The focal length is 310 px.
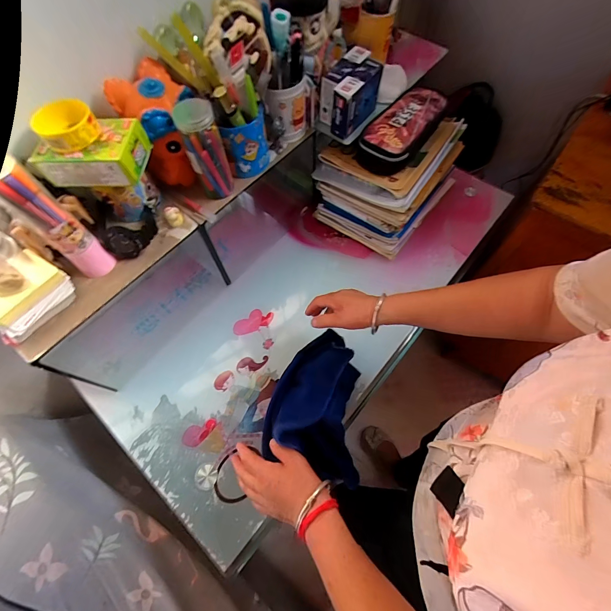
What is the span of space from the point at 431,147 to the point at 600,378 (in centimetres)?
55.3

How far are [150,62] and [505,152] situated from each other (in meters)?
1.09

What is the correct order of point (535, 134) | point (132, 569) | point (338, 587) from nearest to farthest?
1. point (338, 587)
2. point (132, 569)
3. point (535, 134)

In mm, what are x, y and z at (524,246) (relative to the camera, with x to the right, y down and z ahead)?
(498, -134, 694)

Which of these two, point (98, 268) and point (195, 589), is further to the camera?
point (195, 589)

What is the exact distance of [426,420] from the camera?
1.24m

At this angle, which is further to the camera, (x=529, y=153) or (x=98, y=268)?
(x=529, y=153)

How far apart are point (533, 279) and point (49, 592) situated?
2.844ft

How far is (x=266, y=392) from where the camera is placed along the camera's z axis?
585mm

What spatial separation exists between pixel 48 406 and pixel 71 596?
14.79 inches

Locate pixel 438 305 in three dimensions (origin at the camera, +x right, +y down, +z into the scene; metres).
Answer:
(0.180, 0.000, 0.413)

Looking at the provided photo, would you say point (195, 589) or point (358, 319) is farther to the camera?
point (195, 589)

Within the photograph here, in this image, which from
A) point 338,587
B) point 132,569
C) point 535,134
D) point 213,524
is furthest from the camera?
point 535,134

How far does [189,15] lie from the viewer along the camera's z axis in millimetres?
456

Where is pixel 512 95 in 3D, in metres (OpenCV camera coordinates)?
(0.651, -0.662, 0.960)

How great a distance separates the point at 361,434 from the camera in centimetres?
124.6

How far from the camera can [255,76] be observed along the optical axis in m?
0.46

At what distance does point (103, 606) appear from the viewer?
1.768 ft

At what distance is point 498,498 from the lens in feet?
0.68

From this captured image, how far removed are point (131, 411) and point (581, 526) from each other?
634 millimetres

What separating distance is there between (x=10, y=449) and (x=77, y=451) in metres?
0.13

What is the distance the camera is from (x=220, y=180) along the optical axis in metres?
0.49

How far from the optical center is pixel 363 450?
1.22m
